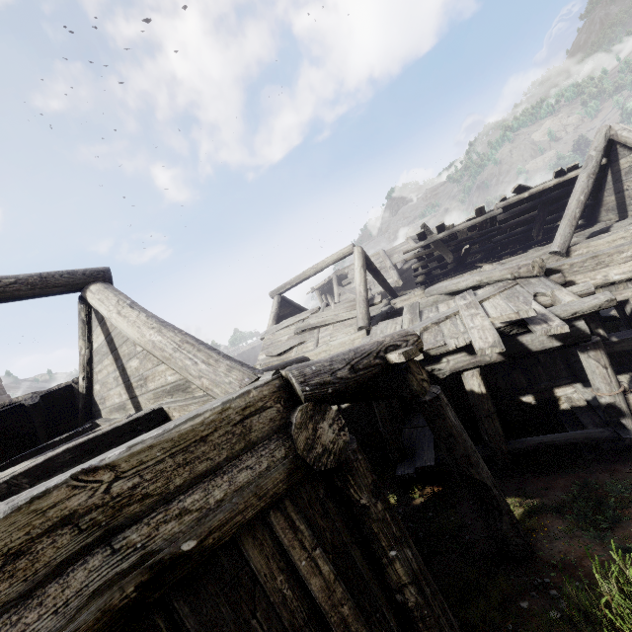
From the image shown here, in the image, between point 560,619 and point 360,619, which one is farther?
point 560,619

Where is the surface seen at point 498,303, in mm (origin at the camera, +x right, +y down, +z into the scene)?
(4335, -294, 7520)

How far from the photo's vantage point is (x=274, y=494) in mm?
2301

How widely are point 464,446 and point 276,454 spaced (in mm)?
3094

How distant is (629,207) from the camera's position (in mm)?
11023

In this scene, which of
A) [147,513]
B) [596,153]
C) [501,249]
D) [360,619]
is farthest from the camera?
[501,249]

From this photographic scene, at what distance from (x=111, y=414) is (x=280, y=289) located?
10106 mm

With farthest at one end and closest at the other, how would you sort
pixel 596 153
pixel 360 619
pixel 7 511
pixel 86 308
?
pixel 596 153 → pixel 86 308 → pixel 360 619 → pixel 7 511

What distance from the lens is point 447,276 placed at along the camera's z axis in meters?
16.7

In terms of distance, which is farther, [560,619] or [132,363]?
[132,363]

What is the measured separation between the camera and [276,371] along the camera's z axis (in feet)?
9.17

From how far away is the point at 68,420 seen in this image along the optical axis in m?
8.20

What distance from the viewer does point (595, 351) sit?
623cm

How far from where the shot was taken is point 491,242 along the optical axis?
48.1 feet

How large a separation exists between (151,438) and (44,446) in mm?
6458

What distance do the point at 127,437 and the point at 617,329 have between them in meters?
16.9

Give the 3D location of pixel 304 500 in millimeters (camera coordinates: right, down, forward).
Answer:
(-91, 1478, 2535)

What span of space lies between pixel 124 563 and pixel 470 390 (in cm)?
711

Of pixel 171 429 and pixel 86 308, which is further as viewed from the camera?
pixel 86 308

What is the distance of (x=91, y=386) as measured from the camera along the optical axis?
739 centimetres

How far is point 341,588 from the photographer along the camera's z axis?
241 cm

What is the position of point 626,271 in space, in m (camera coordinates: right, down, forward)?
(7.41, -1.07, 7.54)

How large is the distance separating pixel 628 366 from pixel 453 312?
4478 mm
